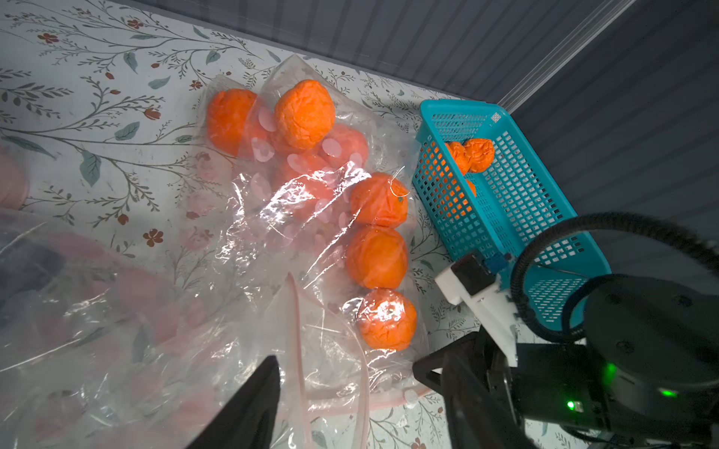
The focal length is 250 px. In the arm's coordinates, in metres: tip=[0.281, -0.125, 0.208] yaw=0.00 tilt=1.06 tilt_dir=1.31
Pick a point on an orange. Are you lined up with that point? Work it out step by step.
Orange: pixel (305, 106)
Going straight down, the gripper lands at: (275, 377)
Offset right in the image: about -0.027 m (measured parallel to the ground, though from here the point appears right of the landing spot)
Offset up in the image: about 0.214 m
Image right, in the arm's axes = (cos(yaw), sin(yaw)) = (cos(0.00), sin(0.00)) = (1.000, 0.000)
Image up, in the arm's axes = (-sin(yaw), cos(yaw)) = (0.000, 1.000)
Move = offset right * image right + offset up * image up = -0.027 * (1.000, 0.000) + 0.214 * (0.000, 1.000) = (-0.027, 0.214) m
Goal = tip + move = (0.281, -0.125) + (-0.027, 0.214) = (0.254, 0.089) m
Length of the move = sqrt((-0.027)^2 + 0.214^2) = 0.216 m
Lined up (within 0.02 m)? 0.216 >= 0.02, so no
